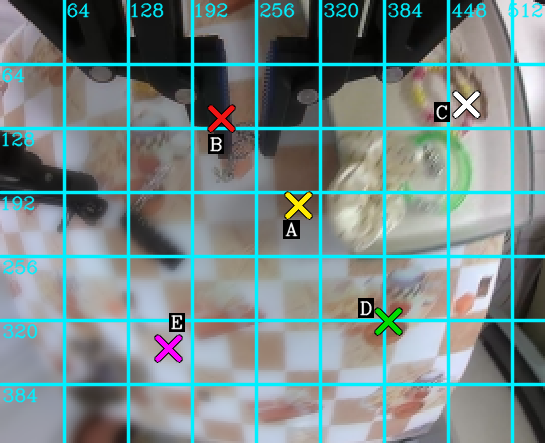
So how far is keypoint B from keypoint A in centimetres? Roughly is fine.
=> About 16 cm
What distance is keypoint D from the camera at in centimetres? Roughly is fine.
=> About 27 cm
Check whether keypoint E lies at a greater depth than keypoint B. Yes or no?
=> Yes
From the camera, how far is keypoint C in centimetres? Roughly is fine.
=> About 19 cm
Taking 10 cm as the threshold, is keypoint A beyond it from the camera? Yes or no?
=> Yes
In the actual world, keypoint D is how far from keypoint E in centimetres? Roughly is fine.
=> About 27 cm
